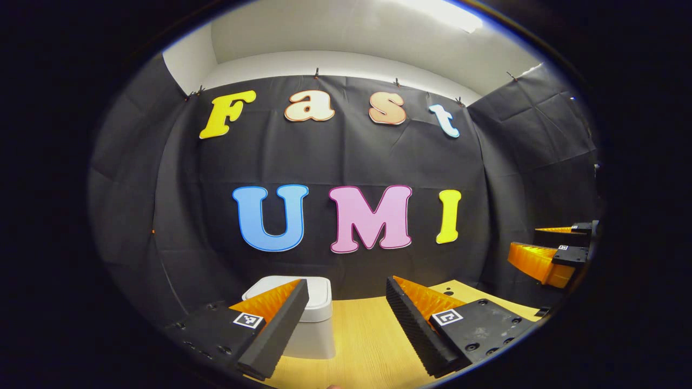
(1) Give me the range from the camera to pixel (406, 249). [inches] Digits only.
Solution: 29.3
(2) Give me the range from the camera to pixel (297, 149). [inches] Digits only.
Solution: 27.0
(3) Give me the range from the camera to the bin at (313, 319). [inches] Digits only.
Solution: 11.7
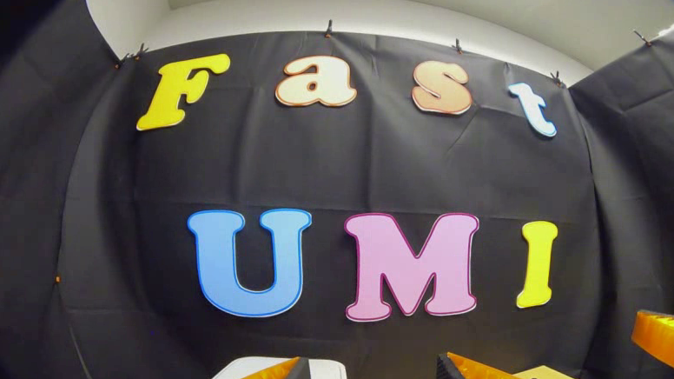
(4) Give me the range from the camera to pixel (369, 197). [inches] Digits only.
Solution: 27.6
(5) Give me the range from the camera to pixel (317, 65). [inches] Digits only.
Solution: 32.0
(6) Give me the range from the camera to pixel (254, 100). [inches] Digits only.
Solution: 30.1
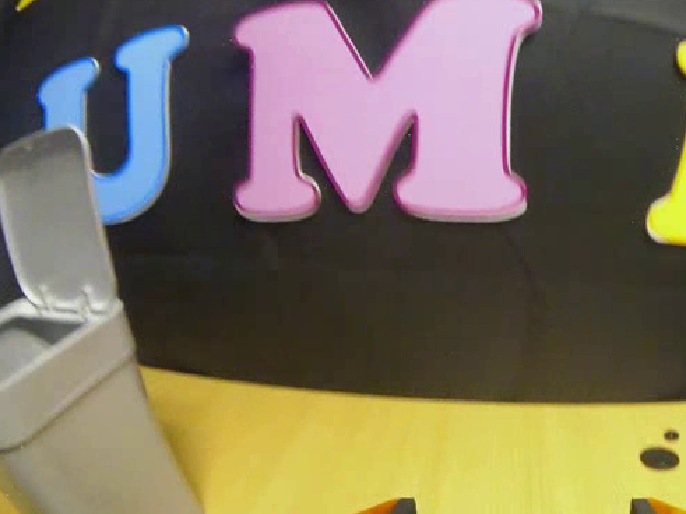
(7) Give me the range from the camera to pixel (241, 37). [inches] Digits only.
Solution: 19.6
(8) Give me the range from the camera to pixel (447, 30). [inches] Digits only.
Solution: 17.2
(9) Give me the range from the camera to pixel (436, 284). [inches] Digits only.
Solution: 22.1
